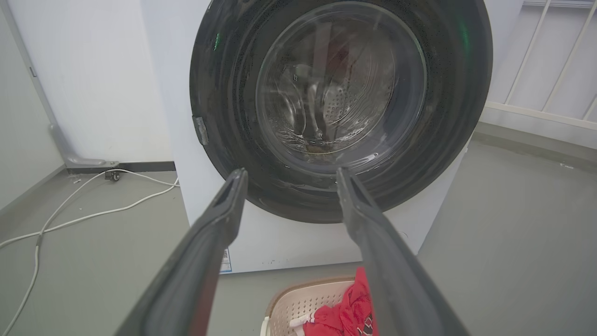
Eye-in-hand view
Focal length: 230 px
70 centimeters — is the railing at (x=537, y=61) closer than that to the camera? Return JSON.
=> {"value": false}
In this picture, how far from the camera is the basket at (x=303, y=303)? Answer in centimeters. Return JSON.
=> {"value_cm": 49.2}
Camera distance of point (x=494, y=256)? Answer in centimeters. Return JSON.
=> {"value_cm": 68.7}
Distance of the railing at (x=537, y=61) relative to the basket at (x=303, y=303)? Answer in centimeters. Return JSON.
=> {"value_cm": 188.6}
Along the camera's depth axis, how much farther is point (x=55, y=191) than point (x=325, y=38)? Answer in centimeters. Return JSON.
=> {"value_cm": 53.3}
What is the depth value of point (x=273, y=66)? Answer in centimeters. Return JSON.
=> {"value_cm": 38.6}
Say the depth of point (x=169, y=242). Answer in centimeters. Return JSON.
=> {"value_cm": 71.6}
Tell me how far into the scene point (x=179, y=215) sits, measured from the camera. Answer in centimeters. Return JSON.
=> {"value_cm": 83.4}
